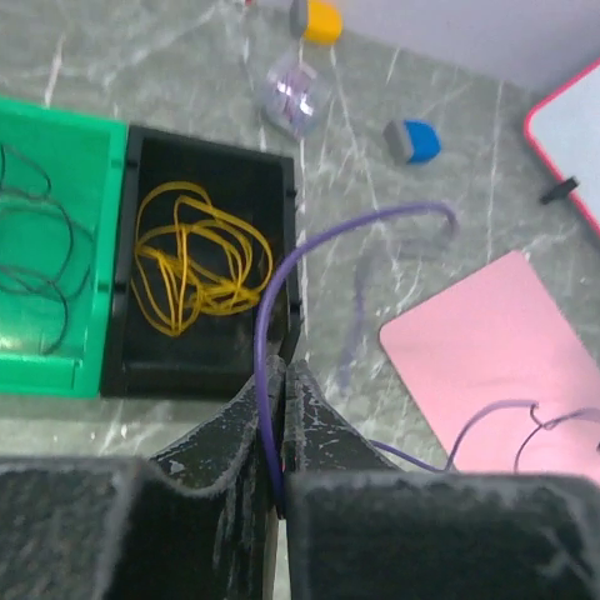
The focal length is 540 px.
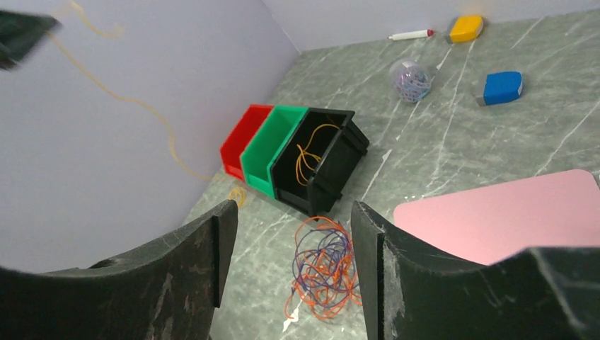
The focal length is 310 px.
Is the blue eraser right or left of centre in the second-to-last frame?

right

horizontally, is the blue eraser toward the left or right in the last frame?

right

